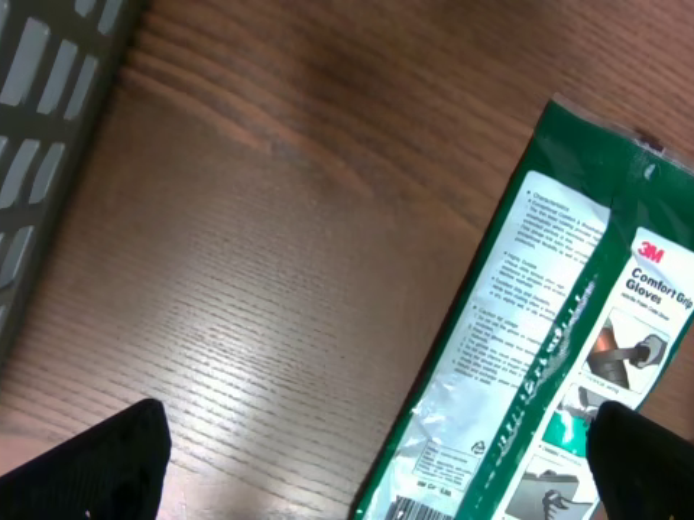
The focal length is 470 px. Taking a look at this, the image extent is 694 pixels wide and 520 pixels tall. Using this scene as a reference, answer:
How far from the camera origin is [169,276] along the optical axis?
0.253 metres

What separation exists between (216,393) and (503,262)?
0.568 feet

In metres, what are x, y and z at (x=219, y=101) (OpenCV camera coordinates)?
(-0.064, -0.080, 0.242)

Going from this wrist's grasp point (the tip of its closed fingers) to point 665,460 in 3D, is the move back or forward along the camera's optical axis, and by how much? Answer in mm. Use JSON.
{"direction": "back", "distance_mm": 31}

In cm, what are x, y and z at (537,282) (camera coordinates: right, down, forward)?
(10.3, 1.2, 24.9)

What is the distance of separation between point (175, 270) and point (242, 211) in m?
0.047

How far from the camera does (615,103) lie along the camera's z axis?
25.1 centimetres

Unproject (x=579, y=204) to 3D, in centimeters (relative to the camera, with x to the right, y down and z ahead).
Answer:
(12.6, -3.0, 24.6)

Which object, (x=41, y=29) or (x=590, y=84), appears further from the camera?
(x=590, y=84)

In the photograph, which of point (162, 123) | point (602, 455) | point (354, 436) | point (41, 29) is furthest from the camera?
point (354, 436)

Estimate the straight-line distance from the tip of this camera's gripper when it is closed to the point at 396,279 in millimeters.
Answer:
166

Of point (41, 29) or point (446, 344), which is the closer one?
point (41, 29)

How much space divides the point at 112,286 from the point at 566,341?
24.6 cm

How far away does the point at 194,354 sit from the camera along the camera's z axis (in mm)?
259

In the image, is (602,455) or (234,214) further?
(234,214)

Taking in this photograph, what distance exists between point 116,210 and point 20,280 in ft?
0.179

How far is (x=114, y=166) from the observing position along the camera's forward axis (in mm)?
244

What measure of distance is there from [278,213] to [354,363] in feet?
0.305

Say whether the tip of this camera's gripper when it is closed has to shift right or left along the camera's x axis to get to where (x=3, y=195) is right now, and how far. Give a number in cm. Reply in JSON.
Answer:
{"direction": "left", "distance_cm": 12.4}

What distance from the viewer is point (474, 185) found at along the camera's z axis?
0.830ft

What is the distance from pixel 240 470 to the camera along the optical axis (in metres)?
0.269

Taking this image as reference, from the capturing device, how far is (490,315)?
0.252 metres

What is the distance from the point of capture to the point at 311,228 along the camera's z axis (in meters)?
0.252

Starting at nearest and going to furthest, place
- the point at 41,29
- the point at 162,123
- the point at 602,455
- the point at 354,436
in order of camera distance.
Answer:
the point at 602,455 → the point at 41,29 → the point at 162,123 → the point at 354,436

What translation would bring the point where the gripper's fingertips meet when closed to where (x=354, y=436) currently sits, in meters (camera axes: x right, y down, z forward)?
(0.000, 0.068, 0.174)

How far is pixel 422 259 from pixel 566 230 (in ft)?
0.258

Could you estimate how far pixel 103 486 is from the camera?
7.8 cm
